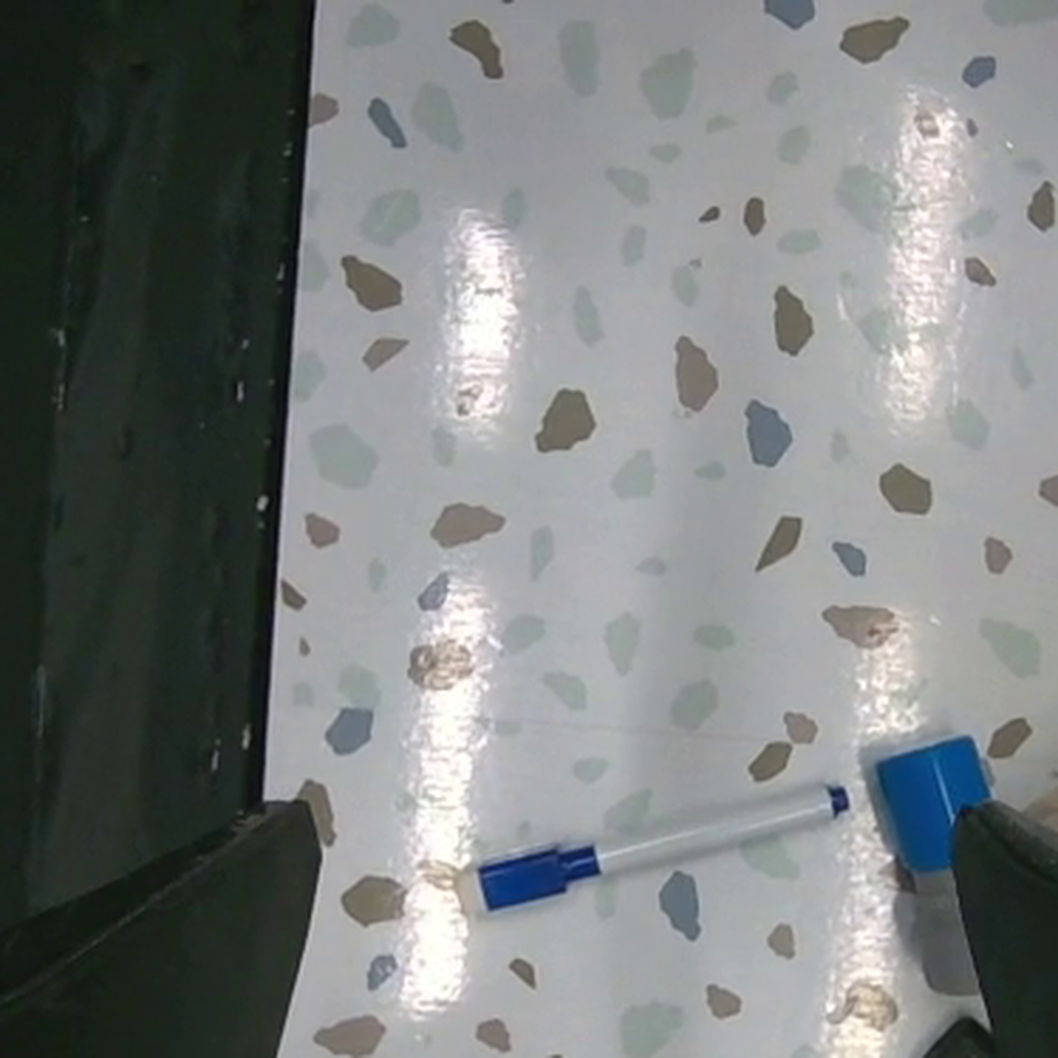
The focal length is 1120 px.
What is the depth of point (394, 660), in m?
0.320
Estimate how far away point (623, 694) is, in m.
0.317
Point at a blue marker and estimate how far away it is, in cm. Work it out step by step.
Pixel: (538, 875)
Endpoints: (458, 897), (843, 792)
Size in the image = sqrt((843 - 458)**2 + (897 - 792)**2) = 399 px
Actual size ~ 11.3 cm
Depth = focal length * actual size / size in the image = 1120 * 11.3 / 399 = 31.7 cm
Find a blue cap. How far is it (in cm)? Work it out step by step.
Pixel: (929, 785)
Endpoints: (891, 820), (989, 792)
Size in the image = sqrt((989 - 891)**2 + (820 - 792)**2) = 102 px
Actual size ~ 2.6 cm
Depth = focal length * actual size / size in the image = 1120 * 2.6 / 102 = 28.5 cm
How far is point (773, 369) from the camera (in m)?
0.313
